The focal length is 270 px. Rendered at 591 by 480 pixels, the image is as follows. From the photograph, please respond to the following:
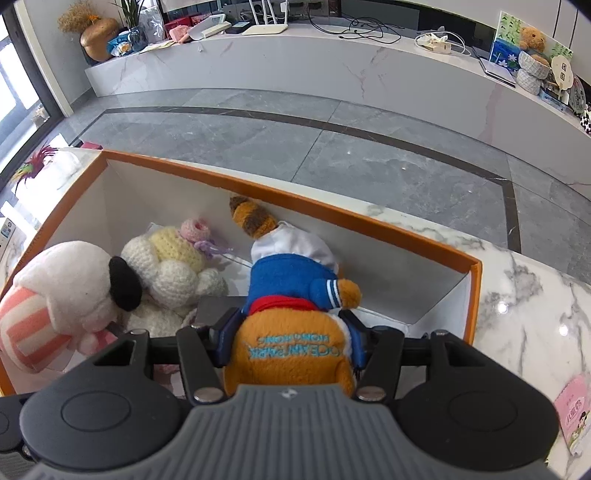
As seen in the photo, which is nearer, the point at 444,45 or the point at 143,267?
the point at 143,267

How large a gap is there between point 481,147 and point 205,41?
1.383 m

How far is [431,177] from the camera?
85.5cm

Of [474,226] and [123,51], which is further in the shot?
[123,51]

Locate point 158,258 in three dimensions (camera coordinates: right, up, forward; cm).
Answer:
(-9.8, -0.8, 19.1)

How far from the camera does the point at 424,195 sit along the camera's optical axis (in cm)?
82.1

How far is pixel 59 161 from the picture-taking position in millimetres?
446

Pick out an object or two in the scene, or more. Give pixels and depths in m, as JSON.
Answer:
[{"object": "orange box", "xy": [370, 221], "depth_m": 0.134}, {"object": "bear plush", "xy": [291, 318], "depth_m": 0.101}]

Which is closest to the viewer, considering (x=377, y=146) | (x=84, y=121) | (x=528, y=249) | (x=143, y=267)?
(x=143, y=267)

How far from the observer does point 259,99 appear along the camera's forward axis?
3.917 ft

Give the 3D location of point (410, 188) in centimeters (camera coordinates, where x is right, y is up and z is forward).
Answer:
(40.0, 19.7, 84.0)

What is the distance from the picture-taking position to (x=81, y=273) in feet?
0.458

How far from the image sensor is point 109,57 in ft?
4.385

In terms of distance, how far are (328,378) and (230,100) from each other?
141.0cm

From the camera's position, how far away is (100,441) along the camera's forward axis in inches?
1.33

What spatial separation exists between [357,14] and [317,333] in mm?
1457

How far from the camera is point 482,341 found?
0.671 ft

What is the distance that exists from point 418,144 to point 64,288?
112.2cm
